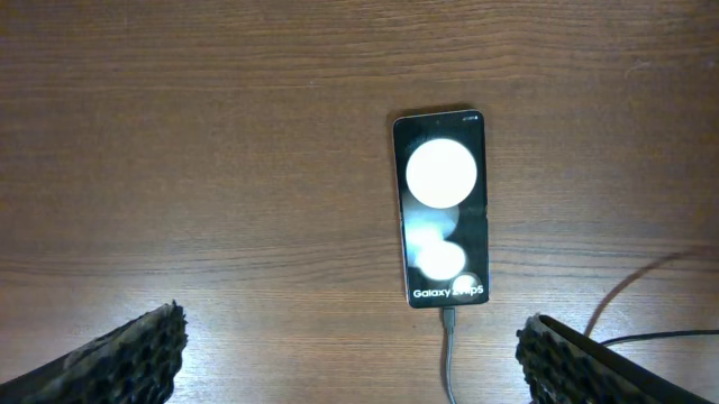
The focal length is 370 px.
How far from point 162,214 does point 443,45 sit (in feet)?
0.919

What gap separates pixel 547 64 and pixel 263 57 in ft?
0.732

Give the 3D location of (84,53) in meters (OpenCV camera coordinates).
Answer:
(-0.231, -0.125, 0.302)

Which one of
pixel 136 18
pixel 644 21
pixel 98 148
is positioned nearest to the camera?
pixel 644 21

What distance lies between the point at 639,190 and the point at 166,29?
406 mm

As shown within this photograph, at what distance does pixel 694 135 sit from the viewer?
0.282 metres

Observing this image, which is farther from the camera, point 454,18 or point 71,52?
point 71,52

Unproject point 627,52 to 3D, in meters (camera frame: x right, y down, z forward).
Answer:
(0.202, -0.114, 0.273)

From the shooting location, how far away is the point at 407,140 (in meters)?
0.291

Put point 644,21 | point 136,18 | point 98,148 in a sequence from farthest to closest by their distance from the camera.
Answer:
point 98,148 > point 136,18 > point 644,21

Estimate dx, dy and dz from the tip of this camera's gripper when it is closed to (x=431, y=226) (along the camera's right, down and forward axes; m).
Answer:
(0.060, -0.014, 0.209)

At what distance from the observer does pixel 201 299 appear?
341 millimetres

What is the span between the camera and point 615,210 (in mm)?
298

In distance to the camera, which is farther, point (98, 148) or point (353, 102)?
point (98, 148)

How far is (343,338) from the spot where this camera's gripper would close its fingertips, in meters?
0.262

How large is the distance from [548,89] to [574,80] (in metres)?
0.020

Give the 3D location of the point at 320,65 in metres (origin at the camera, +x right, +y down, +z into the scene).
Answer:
(-0.032, -0.110, 0.291)

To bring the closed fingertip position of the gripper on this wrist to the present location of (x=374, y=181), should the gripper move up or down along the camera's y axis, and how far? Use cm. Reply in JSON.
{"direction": "up", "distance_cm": 5.2}

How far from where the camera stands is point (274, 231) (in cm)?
32.3

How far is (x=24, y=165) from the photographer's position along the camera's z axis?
1.070 ft

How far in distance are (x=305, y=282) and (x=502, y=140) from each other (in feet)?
0.683

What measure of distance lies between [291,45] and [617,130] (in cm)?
26.7

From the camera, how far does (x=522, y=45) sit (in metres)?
0.278

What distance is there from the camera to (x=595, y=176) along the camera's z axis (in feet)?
0.963

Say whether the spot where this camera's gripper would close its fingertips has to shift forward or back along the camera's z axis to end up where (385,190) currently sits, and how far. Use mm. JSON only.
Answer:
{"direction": "forward", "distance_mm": 213}

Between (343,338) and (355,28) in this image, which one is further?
(343,338)

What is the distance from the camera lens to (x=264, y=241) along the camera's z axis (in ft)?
1.066
